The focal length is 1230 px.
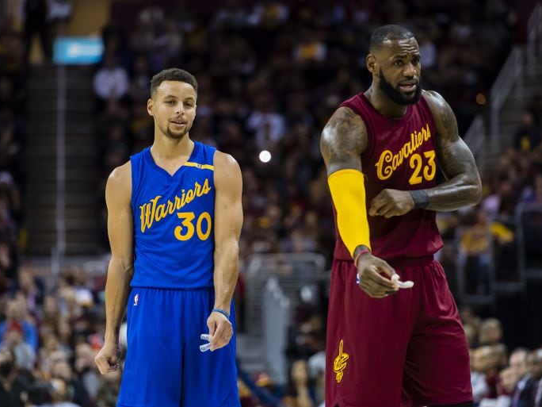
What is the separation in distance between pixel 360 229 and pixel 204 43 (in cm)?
1785

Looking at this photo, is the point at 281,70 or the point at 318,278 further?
the point at 281,70

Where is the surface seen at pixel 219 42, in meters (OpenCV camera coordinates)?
(-0.98, -3.10, 23.75)

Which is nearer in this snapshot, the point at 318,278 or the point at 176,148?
the point at 176,148

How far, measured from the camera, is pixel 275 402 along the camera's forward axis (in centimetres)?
1522

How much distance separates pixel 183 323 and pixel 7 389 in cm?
681

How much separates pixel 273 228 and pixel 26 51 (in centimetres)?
693

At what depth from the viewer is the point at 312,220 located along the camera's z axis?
65.6ft

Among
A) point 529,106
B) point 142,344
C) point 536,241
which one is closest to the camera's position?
point 142,344

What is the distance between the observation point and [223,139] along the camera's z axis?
22.0 meters

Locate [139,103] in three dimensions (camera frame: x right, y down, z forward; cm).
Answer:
(-241, -183, 2256)

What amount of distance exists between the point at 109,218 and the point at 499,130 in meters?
16.9

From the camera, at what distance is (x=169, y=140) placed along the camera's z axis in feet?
23.4

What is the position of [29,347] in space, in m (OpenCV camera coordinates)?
(-3.02, 1.80, 15.45)

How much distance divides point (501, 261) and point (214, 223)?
11221 millimetres

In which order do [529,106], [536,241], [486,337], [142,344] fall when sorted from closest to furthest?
1. [142,344]
2. [486,337]
3. [536,241]
4. [529,106]

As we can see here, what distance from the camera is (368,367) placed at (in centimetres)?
697

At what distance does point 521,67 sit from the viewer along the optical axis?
23512 millimetres

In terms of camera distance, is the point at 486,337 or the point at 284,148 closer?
the point at 486,337

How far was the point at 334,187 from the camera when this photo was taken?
22.3 feet

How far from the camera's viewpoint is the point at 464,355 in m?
7.01

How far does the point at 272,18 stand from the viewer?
80.7ft

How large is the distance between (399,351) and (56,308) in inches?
409
